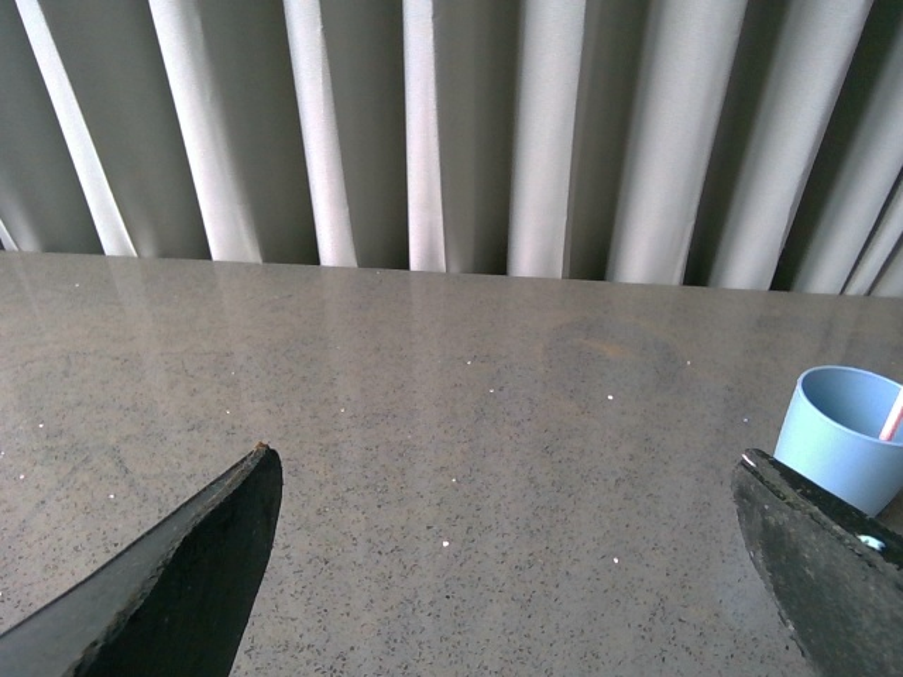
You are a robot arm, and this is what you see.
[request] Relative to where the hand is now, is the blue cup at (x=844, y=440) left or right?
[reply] Right
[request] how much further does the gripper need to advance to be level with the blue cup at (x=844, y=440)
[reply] Roughly 179 mm
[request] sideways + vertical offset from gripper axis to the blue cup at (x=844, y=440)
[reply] Right by 224 mm, down by 143 mm
